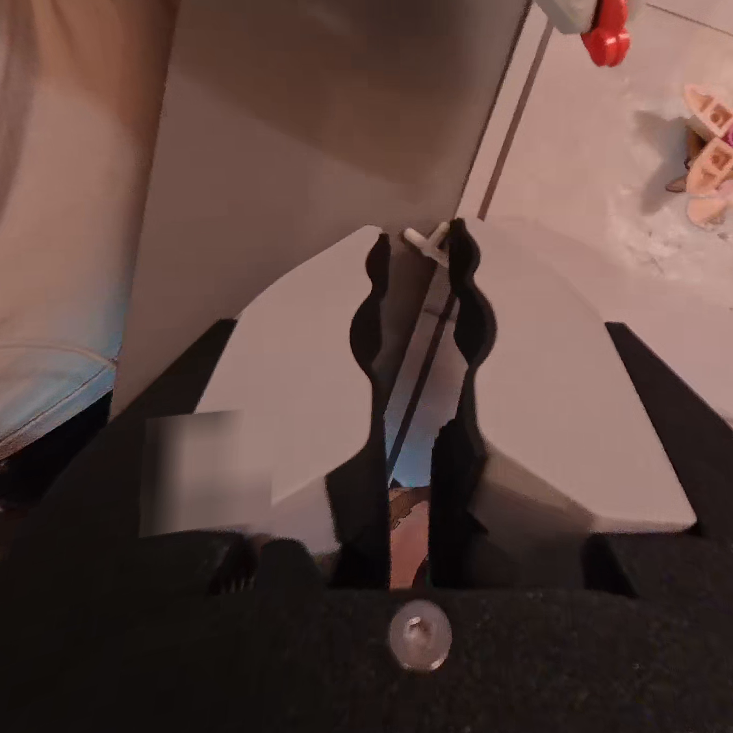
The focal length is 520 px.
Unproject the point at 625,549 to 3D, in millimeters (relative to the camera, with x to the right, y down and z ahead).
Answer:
(30, 20, 62)

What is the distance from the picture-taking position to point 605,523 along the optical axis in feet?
0.211

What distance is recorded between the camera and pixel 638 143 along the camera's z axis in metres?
0.129

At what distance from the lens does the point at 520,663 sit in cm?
5.2

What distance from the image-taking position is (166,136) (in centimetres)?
14.4

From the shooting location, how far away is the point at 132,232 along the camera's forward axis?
0.672ft

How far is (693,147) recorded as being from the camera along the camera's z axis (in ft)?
0.416

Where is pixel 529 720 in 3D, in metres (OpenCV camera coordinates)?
(0.014, 0.029, 0.049)

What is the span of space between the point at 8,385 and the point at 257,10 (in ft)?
0.526

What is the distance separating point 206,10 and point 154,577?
0.143 metres

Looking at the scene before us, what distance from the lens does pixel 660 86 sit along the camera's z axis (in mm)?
126

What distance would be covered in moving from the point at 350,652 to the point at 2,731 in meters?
0.031

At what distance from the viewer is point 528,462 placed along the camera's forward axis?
0.070 m

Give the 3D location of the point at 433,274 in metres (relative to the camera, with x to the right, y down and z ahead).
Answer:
(0.020, -0.028, 0.143)

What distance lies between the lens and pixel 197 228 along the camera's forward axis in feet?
0.484
